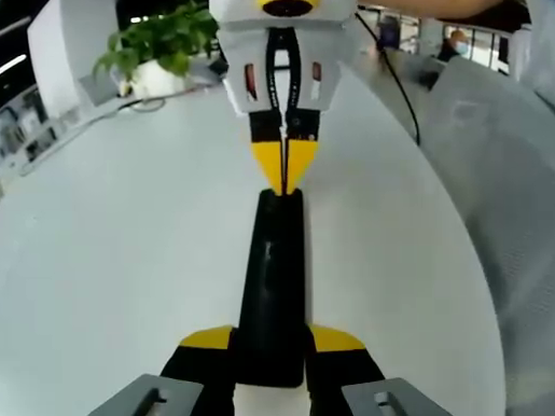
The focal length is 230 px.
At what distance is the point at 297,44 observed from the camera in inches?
4.80

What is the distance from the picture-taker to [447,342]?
0.100 m

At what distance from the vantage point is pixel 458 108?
22.4 cm

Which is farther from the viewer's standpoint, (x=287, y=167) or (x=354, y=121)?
(x=354, y=121)

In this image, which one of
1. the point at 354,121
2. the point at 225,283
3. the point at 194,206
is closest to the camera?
the point at 225,283

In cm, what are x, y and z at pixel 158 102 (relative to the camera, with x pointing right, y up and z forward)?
(-33.9, 30.5, 54.6)

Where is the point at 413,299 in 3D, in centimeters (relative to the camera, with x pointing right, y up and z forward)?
(9.4, -6.2, 12.9)

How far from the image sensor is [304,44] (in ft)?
0.394

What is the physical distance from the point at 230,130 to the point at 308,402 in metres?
0.335

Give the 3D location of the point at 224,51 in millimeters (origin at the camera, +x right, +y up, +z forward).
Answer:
(-34, 101, 120)

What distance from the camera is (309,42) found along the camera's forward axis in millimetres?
119

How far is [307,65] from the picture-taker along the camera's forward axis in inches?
5.05

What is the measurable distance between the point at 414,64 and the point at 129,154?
3.987 metres

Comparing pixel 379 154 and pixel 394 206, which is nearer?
pixel 394 206

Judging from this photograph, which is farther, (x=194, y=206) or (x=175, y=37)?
(x=175, y=37)

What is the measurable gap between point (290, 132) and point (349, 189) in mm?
93

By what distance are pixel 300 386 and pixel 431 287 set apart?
0.371ft

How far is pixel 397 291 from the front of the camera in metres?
0.135

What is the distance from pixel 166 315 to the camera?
0.132 meters

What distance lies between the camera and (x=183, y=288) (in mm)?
148

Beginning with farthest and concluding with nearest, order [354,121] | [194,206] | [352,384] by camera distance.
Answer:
[354,121] > [194,206] > [352,384]

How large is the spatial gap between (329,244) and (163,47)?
0.624 metres

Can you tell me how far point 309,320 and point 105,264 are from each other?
0.600 feet
